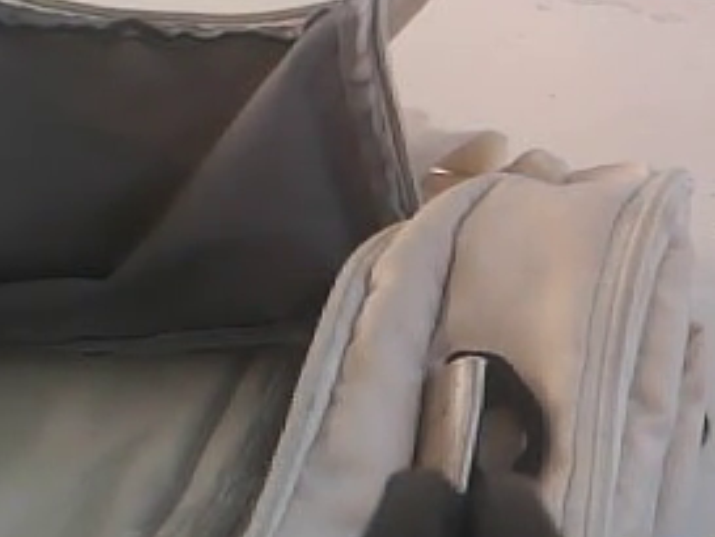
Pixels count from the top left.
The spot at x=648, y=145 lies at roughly 0.645 meters from the camera.
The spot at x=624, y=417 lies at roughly 0.339 meters from the camera.
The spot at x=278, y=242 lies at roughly 0.417 meters from the camera.
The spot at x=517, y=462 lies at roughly 0.329 meters from the camera.
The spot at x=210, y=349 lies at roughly 0.479 meters from the camera.
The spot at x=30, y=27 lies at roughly 0.514 meters from the camera.
